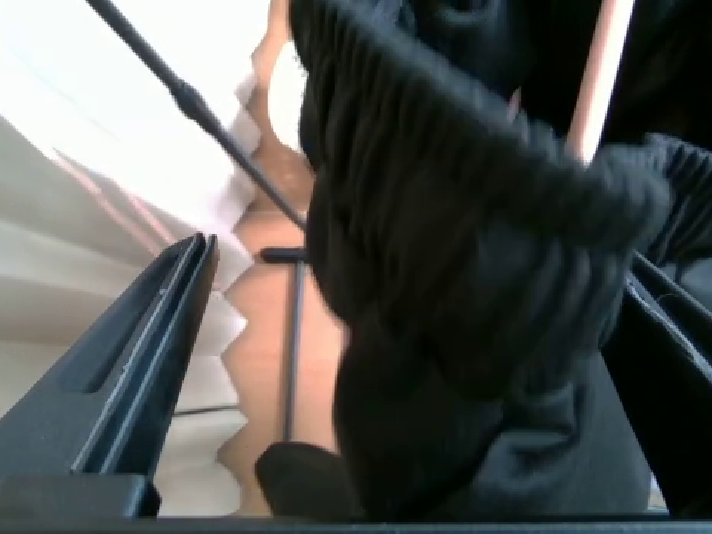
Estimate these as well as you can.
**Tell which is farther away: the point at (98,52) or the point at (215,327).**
The point at (215,327).

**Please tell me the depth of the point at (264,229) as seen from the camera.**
Approximately 5 feet.

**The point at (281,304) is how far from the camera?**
Approximately 4 feet.

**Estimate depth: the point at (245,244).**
Approximately 5 feet.

